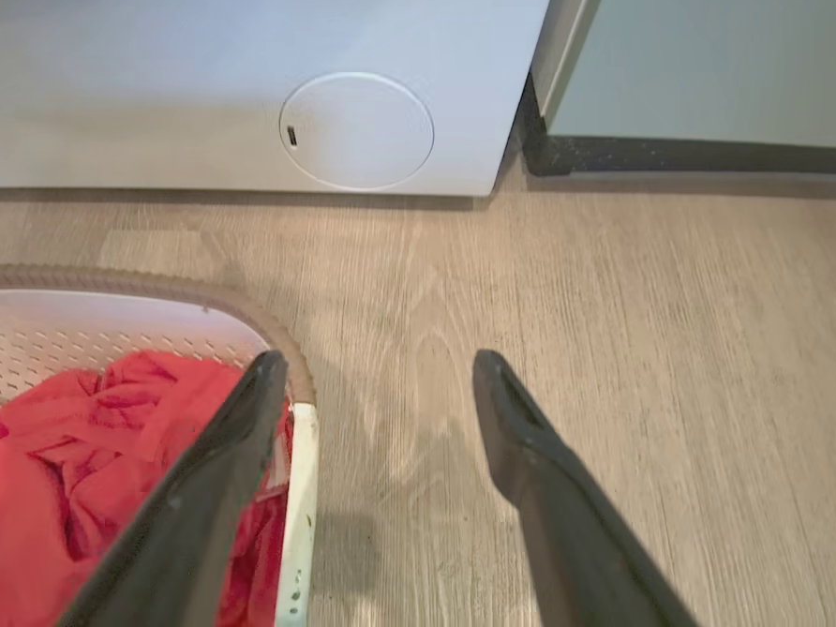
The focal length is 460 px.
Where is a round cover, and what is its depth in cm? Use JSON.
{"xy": [356, 131], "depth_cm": 32.5}
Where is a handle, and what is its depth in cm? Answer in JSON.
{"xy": [301, 495], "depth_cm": 16.8}
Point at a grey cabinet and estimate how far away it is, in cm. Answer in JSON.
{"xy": [759, 45], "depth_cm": 26.7}
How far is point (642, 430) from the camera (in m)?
0.329
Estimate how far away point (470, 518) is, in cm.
30.6
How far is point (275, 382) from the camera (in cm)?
9.8
